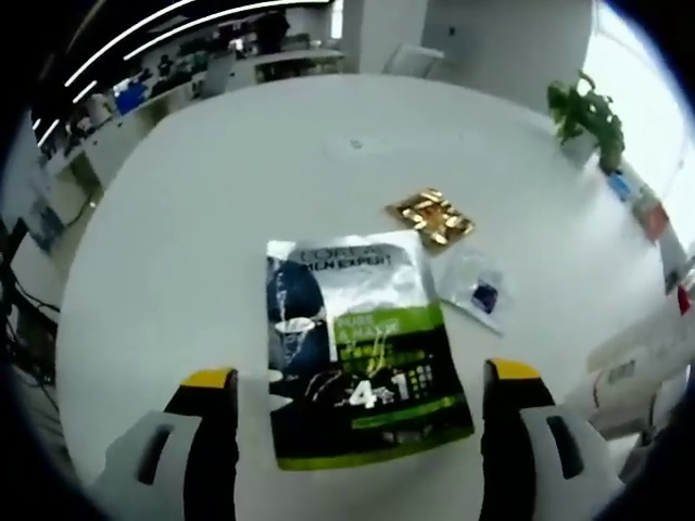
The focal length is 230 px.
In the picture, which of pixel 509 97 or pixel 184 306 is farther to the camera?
pixel 509 97

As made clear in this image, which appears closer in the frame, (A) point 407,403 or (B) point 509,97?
(A) point 407,403

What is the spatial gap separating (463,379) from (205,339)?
0.175 meters

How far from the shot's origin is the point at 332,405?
0.353 feet

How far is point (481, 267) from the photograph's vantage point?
0.566 ft

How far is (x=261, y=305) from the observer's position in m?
0.147

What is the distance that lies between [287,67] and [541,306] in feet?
10.145

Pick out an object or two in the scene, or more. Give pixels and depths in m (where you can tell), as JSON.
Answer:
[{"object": "small green plant", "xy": [586, 114]}, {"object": "label", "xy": [635, 369]}, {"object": "crumpled gold foil packet", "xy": [431, 215], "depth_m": 0.202}, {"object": "big round white desk", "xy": [217, 217], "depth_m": 0.192}, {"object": "clear little pouch", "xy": [476, 288]}]

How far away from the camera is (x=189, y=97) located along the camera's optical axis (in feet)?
4.294

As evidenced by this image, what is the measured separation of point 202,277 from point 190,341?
0.053 metres

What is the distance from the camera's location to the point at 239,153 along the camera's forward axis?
0.262 m

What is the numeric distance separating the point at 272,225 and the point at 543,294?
0.256 m

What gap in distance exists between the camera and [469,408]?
0.107 metres

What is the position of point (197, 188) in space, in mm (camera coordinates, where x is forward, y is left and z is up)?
(220, 185, 85)

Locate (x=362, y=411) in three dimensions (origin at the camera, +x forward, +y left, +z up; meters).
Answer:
(0.106, -0.005, -0.083)

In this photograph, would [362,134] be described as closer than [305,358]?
No

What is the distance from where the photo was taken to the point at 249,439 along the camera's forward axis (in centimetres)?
9.6

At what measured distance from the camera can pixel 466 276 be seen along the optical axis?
0.549ft
